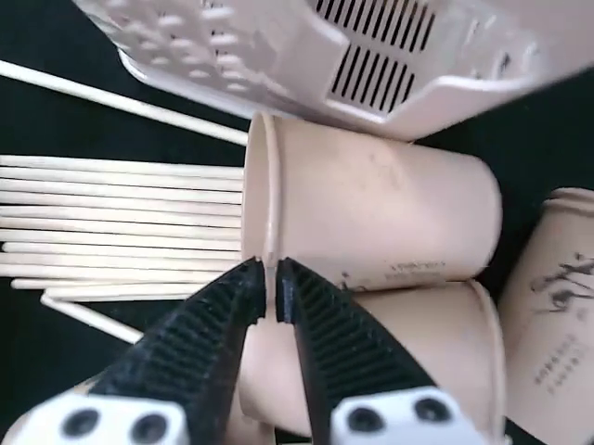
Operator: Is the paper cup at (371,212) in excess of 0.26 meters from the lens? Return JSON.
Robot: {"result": false}
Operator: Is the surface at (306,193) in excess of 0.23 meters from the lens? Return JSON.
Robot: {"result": false}
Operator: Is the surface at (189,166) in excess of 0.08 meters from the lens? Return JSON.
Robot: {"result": true}
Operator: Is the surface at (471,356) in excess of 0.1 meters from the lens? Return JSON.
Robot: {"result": true}
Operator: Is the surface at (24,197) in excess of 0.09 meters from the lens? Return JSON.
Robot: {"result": true}
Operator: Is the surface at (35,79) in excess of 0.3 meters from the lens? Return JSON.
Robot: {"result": false}
